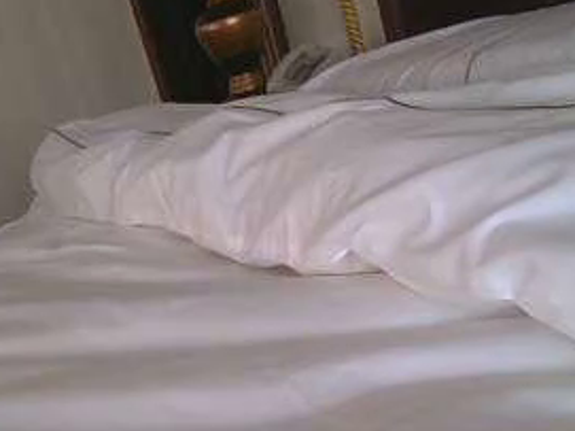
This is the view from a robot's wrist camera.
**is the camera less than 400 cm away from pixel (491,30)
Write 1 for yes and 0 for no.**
1

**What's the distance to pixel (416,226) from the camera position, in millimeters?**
563 mm from the camera.

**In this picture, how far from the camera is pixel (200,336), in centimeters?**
64.2 cm.

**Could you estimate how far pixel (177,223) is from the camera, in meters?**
Roughly 0.956 m.

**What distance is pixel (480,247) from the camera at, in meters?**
Pixel (480,247) sits about 0.505 m away.

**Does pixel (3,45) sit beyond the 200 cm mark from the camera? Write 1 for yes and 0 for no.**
1

